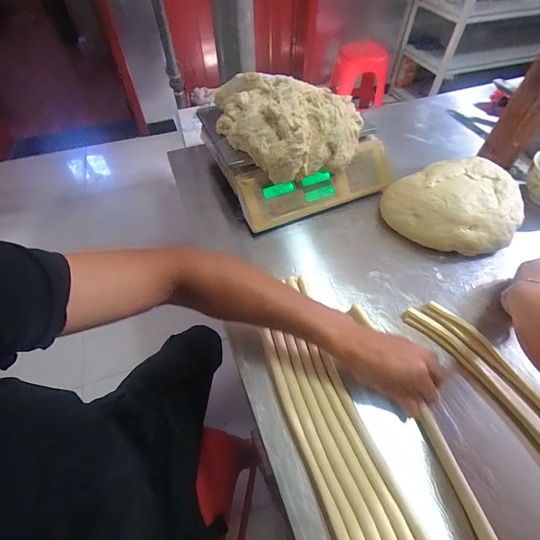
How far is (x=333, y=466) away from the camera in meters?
0.385

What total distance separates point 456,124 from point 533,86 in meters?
0.299

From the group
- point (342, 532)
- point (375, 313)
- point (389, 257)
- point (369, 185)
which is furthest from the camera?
point (369, 185)

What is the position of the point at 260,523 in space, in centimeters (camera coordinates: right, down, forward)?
(-2.8, 78.3, 93.9)

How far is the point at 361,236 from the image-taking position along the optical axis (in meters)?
0.616

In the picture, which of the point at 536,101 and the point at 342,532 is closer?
the point at 342,532

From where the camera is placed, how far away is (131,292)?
0.321 metres

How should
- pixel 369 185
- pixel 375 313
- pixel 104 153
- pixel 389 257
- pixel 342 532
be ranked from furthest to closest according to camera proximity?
1. pixel 104 153
2. pixel 369 185
3. pixel 389 257
4. pixel 375 313
5. pixel 342 532

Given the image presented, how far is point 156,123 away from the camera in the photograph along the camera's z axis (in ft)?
7.653

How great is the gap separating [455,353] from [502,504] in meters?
0.183

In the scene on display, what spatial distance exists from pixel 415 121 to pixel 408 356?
32.40 inches

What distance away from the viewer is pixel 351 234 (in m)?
0.623

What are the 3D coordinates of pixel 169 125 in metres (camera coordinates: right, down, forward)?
(-0.738, -1.063, 2.226)

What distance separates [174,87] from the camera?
1.244m

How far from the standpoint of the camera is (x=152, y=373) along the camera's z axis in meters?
0.683

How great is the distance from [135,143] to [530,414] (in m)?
2.663

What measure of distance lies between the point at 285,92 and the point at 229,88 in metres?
0.134

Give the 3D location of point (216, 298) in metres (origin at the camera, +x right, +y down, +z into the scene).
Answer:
(-0.066, 0.035, 0.377)

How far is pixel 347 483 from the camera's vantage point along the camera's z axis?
0.373m

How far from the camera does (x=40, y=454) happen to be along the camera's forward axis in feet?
0.804

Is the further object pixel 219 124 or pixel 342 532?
pixel 219 124

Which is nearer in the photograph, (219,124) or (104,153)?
(219,124)

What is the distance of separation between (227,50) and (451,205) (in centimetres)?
65.7
